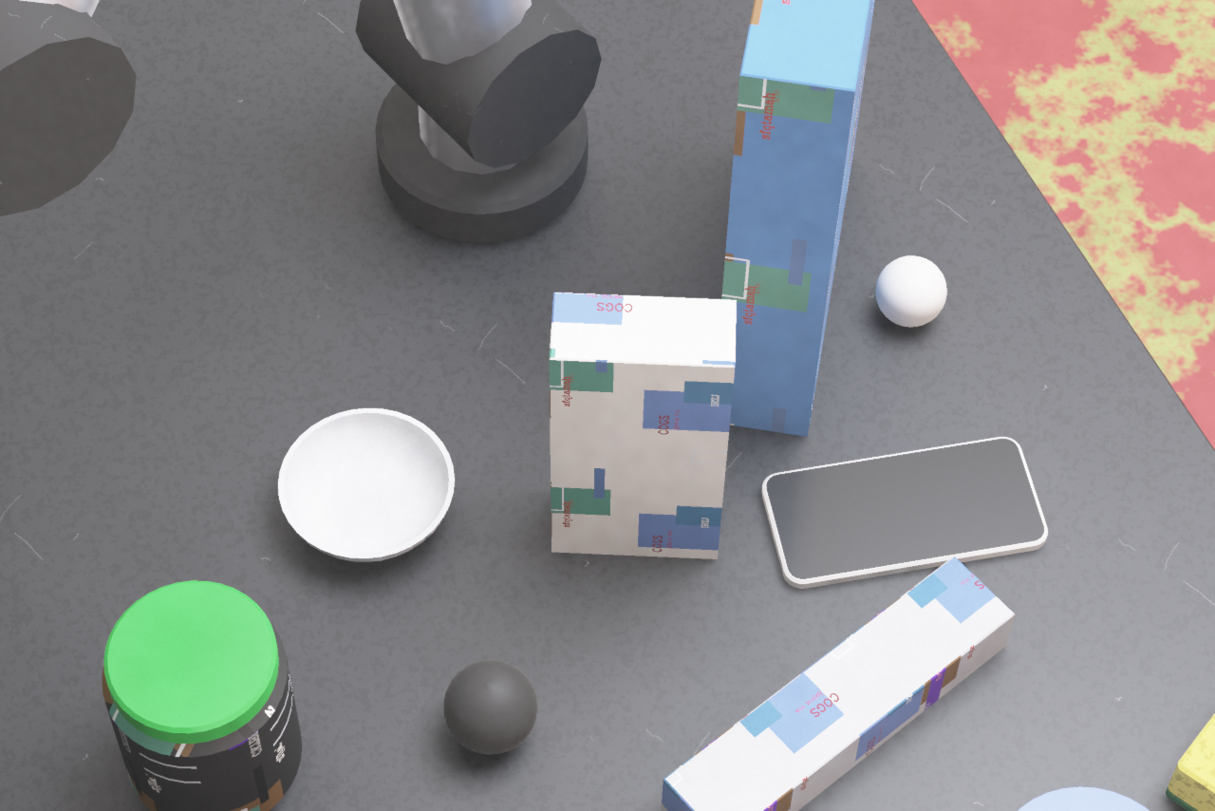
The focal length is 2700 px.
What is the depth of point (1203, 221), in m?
2.64
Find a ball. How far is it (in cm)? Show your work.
Pixel: (911, 291)
Edges: (879, 307), (942, 275)
Span in the image = √((942 - 879)² + (307 - 275)²) = 71 px
Real span ≈ 3.9 cm
Distance from the camera = focal length × real span / span in the image = 2700 × 3.9 / 71 = 148.3 cm
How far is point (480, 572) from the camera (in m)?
1.43
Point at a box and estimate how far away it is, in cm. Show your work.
Pixel: (639, 423)
Edges: (549, 422), (728, 429)
Span in the image = √((728 - 549)² + (429 - 422)²) = 179 px
Real span ≈ 8.9 cm
Distance from the camera = focal length × real span / span in the image = 2700 × 8.9 / 179 = 134.2 cm
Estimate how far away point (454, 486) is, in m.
1.46
